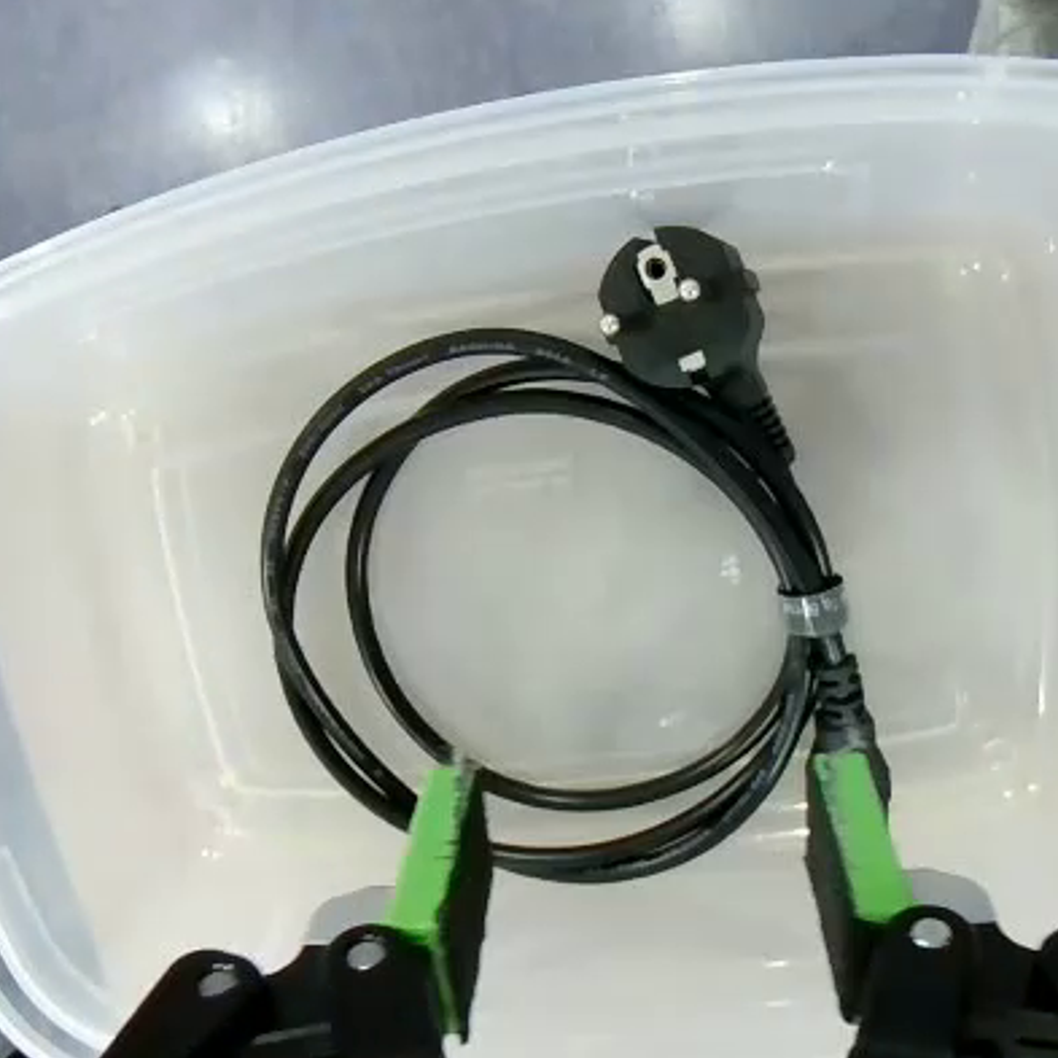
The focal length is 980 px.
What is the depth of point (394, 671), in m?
0.292
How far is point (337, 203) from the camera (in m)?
0.163
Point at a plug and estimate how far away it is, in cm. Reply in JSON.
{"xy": [682, 313], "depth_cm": 21.9}
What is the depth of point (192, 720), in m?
0.303
